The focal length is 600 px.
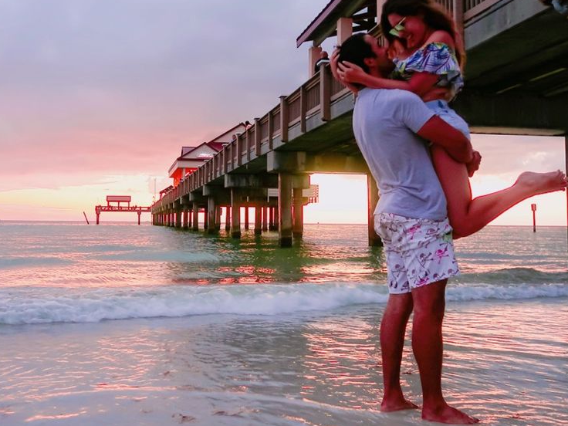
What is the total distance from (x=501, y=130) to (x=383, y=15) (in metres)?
12.1

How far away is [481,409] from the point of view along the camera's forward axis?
270 centimetres

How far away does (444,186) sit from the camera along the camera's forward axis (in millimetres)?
2413

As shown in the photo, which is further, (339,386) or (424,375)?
(339,386)

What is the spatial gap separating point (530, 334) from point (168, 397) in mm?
3150

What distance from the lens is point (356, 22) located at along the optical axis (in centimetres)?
1829

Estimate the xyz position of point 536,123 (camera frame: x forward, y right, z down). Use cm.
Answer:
(1317, 536, -193)

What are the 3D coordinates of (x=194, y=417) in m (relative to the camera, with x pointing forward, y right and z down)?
(2.48, -0.37, 0.83)

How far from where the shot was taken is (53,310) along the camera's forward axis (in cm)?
551

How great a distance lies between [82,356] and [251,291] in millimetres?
3282

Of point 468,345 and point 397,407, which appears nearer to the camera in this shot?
point 397,407

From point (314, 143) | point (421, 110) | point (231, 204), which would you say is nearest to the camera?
point (421, 110)

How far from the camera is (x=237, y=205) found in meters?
34.7

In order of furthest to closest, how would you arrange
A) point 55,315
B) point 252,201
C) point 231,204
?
point 252,201, point 231,204, point 55,315

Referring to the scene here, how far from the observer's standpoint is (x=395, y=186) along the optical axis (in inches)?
96.9

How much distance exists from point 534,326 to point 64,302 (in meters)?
4.37

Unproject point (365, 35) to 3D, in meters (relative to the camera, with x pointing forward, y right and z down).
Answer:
(2.57, 0.35, -0.76)

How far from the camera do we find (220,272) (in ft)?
41.4

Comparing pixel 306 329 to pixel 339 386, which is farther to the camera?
pixel 306 329

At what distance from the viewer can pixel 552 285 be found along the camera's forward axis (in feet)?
30.0

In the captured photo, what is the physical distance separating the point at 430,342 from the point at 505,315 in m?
3.97

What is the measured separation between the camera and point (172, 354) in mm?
3867

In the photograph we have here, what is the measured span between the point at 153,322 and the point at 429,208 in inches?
138
